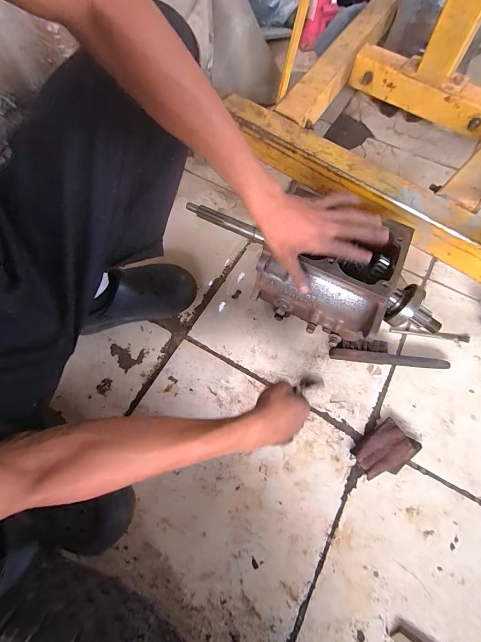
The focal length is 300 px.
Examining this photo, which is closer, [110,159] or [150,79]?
[150,79]

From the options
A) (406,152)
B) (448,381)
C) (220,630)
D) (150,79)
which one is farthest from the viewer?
(406,152)

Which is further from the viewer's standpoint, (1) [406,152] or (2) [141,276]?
(1) [406,152]

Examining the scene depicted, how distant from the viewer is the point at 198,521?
49.3 centimetres

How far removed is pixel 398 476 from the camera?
53.1 cm

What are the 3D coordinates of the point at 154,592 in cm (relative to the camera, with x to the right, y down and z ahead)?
(-12.9, 40.9, 45.3)

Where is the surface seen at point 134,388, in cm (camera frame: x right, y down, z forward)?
(-20.4, 13.0, 57.7)

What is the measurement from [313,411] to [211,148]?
469 millimetres

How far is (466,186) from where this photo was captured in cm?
58.9

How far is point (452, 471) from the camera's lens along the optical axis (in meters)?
0.536

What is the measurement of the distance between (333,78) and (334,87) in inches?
1.30

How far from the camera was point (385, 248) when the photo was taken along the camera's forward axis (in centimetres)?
48.0

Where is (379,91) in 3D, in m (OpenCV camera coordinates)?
(0.375, -0.618, 0.807)

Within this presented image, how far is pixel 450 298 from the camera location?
676 mm

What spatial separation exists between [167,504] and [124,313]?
1.135 ft

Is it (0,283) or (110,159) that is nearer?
(0,283)

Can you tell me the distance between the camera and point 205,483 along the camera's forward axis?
516 mm

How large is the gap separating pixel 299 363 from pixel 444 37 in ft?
2.507

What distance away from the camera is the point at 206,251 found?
71.2 cm

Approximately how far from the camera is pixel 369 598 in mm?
458

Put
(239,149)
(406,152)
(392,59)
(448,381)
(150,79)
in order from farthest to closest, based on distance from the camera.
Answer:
(406,152)
(392,59)
(448,381)
(239,149)
(150,79)

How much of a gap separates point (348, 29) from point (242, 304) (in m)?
0.829

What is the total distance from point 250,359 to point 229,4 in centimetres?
85.0
